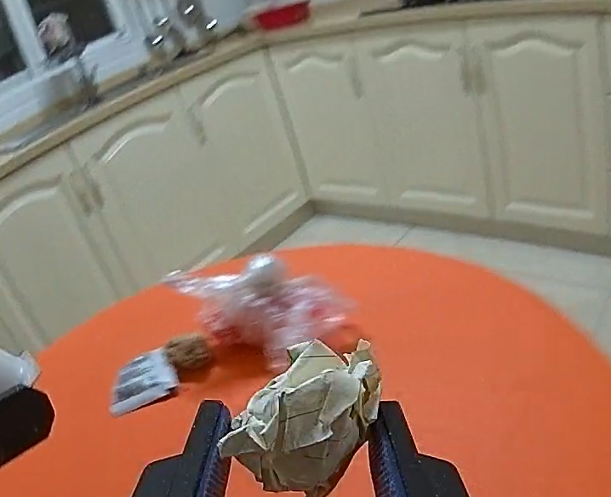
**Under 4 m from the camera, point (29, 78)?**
Yes

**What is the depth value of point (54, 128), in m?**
1.42 m

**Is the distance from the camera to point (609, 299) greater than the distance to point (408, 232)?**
No

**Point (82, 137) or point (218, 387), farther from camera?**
Point (82, 137)

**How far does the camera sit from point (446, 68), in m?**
1.50 m

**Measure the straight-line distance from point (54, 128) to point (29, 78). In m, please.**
0.64 m

